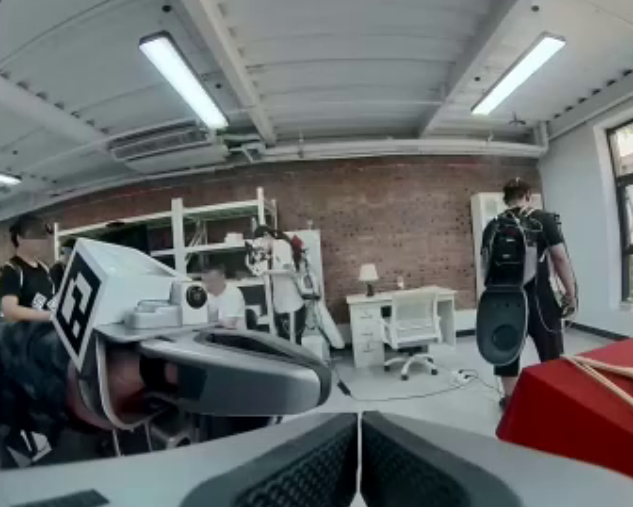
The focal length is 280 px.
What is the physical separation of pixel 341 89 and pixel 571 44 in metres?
2.25

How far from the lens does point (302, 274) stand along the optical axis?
242.5cm

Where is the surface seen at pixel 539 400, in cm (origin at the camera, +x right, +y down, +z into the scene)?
(62.1, 41.7, 59.3)

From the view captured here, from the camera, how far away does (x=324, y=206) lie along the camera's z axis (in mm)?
3800

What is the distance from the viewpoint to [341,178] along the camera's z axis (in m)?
3.79

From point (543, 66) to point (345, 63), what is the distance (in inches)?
76.63

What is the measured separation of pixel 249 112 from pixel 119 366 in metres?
3.07

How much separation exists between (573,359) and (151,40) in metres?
2.58

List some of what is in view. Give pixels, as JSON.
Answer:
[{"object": "hangers", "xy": [620, 391]}]

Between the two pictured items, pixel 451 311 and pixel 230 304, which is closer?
pixel 230 304

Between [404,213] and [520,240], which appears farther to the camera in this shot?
[404,213]

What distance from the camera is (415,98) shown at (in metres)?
2.88

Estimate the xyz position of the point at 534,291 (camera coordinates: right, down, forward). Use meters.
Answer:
(1.239, 0.205, 1.335)

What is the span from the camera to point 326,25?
186.5 centimetres

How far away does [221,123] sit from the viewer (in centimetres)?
255.8

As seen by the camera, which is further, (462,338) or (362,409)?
(462,338)

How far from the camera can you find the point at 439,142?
127.19 inches

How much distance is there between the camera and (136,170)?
3.79 metres
